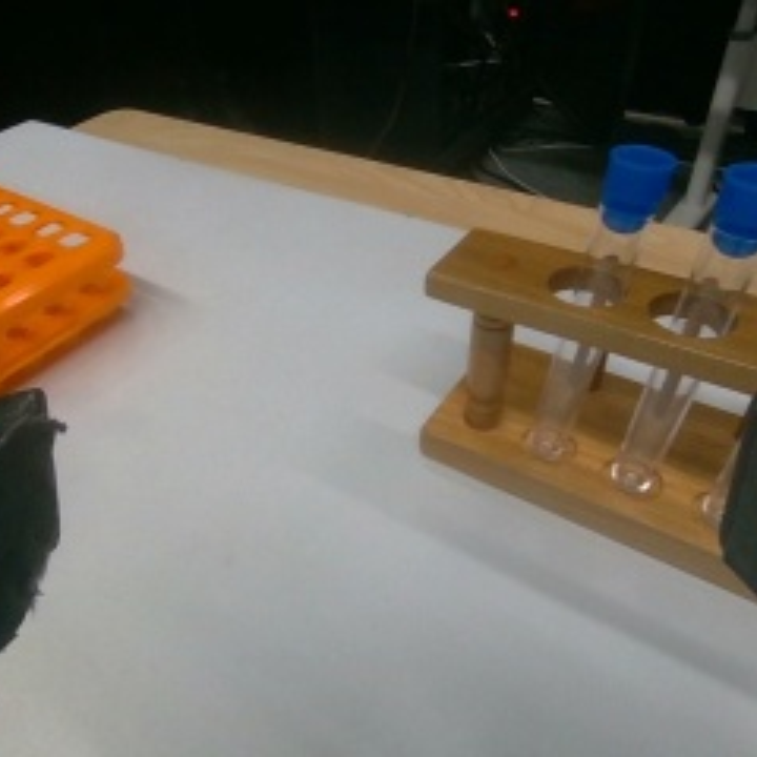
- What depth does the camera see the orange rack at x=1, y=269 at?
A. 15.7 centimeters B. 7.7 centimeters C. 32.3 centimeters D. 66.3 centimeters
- C
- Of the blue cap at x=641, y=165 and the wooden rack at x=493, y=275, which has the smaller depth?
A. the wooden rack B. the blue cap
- B
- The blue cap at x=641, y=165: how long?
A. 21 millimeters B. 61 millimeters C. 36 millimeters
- A
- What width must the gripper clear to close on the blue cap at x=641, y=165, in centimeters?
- 1.4 centimeters
